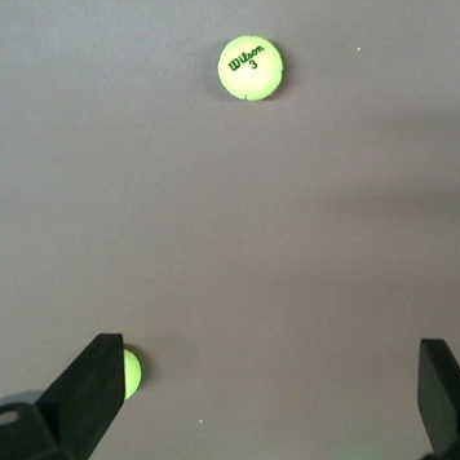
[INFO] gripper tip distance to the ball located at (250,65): 15.6 inches
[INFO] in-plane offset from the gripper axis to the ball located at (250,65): 1.8 inches to the left; 5.8 inches up
